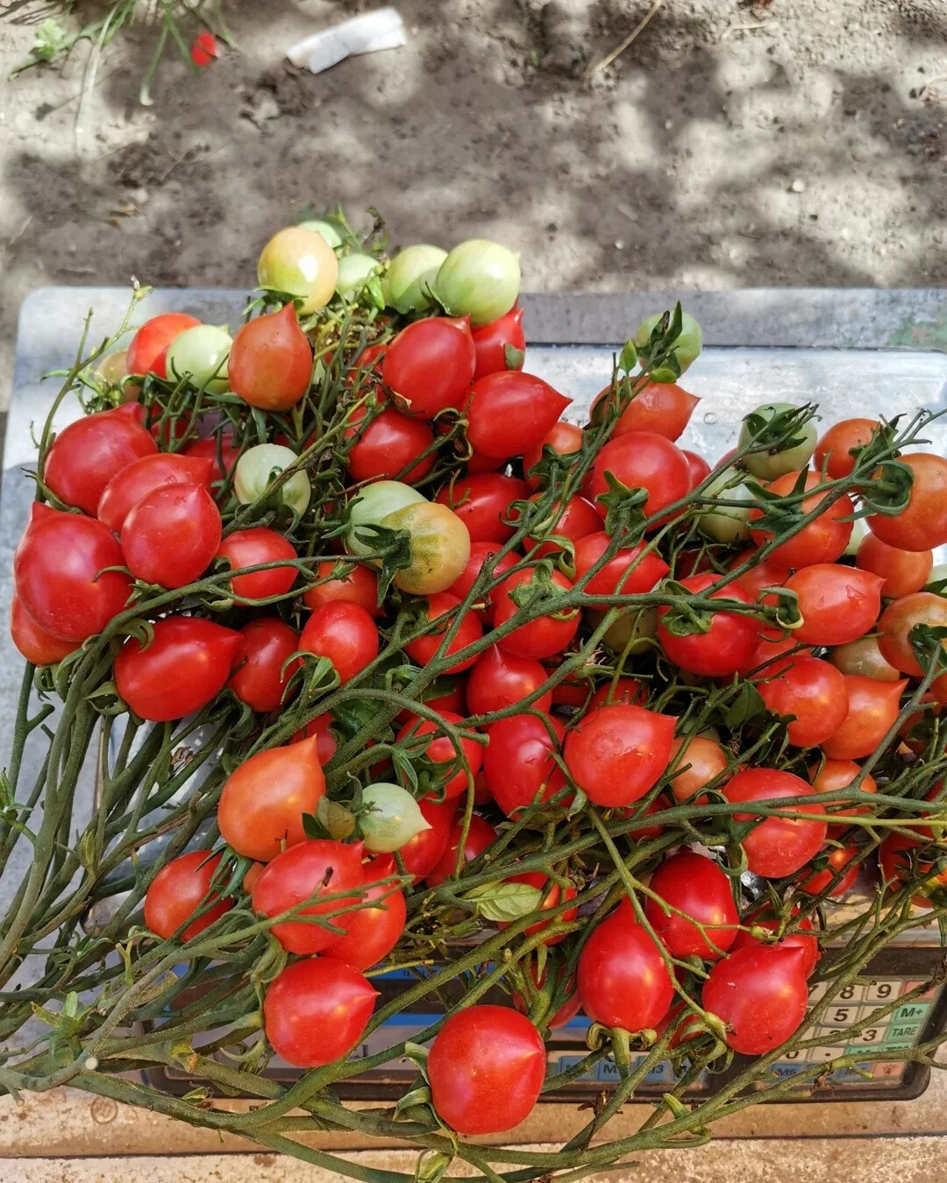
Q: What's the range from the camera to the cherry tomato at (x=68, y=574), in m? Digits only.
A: 0.464
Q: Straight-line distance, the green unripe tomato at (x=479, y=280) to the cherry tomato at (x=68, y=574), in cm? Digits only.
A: 18.2
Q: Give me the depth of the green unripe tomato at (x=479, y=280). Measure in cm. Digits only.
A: 53.5
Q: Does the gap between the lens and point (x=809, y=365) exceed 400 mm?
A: yes
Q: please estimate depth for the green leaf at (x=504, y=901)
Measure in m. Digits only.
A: 0.465
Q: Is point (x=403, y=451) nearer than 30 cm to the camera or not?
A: no
